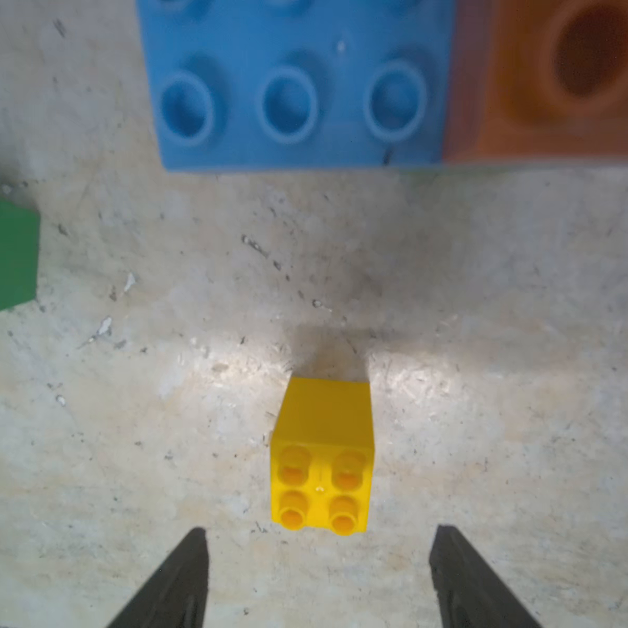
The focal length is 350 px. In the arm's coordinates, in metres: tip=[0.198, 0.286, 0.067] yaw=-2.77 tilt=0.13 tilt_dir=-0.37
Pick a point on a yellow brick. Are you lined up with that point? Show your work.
Yellow brick: at (323, 435)
Going straight down, the gripper lands at: (333, 485)
Gap right in the image ≈ -0.003 m
Gap up in the image ≈ 0.013 m
Image right, in the arm's axes = (cos(yaw), sin(yaw)) = (cos(-2.77), sin(-2.77)) = (-0.932, -0.363)
Image up, in the arm's axes = (-sin(yaw), cos(yaw)) = (0.363, -0.932)
Move = gap right × image right + gap up × image up = -0.003 × (-0.932, -0.363) + 0.013 × (0.363, -0.932) = (0.008, -0.011) m
Goal = tip + move = (0.198, 0.286) + (0.008, -0.011) = (0.206, 0.275) m
Length of the move = √(0.008² + (-0.011)²) = 0.014 m
Lined up (within 0.02 m)? 0.014 < 0.02, so yes
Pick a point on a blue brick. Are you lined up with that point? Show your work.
Blue brick: at (285, 83)
Going straight down, the gripper lands at: (333, 485)
Gap right in the image ≈ -0.008 m
Gap up in the image ≈ 0.096 m
Image right, in the arm's axes = (cos(yaw), sin(yaw)) = (cos(-2.77), sin(-2.77)) = (-0.932, -0.363)
Image up, in the arm's axes = (-sin(yaw), cos(yaw)) = (0.363, -0.932)
Move = gap right × image right + gap up × image up = -0.008 × (-0.932, -0.363) + 0.096 × (0.363, -0.932) = (0.042, -0.087) m
Goal = tip + move = (0.198, 0.286) + (0.042, -0.087) = (0.240, 0.199) m
Length of the move = √(0.042² + (-0.087)²) = 0.097 m
Lined up (within 0.02 m)? 0.097 ≥ 0.02, so no
